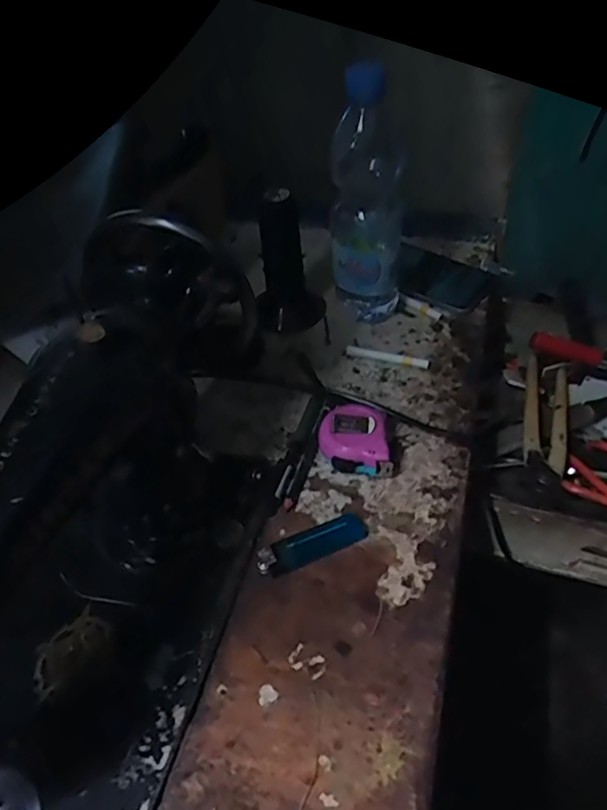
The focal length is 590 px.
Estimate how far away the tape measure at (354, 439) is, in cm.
50.1
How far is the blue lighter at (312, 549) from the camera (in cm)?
44.8
